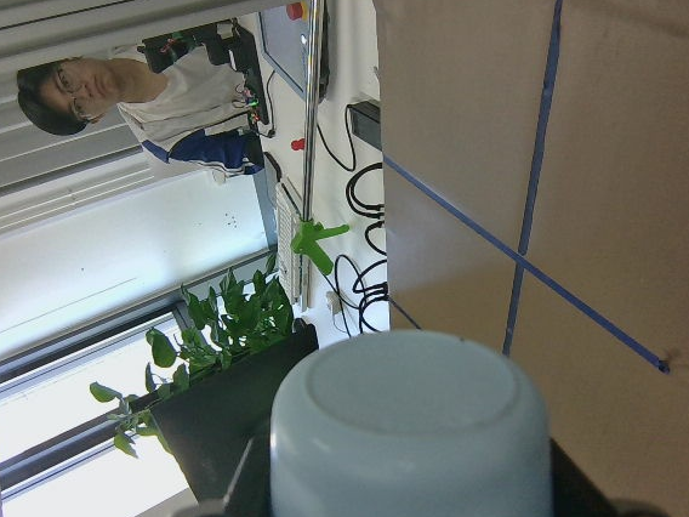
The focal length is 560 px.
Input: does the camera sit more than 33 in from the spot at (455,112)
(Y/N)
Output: N
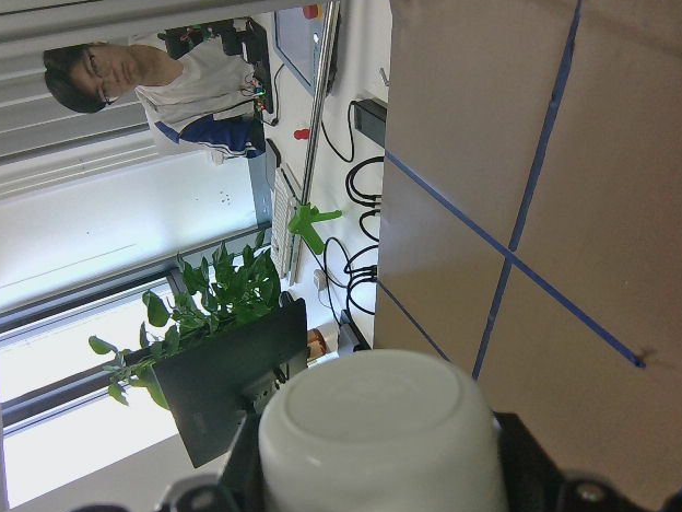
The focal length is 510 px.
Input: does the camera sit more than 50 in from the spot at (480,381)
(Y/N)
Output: N
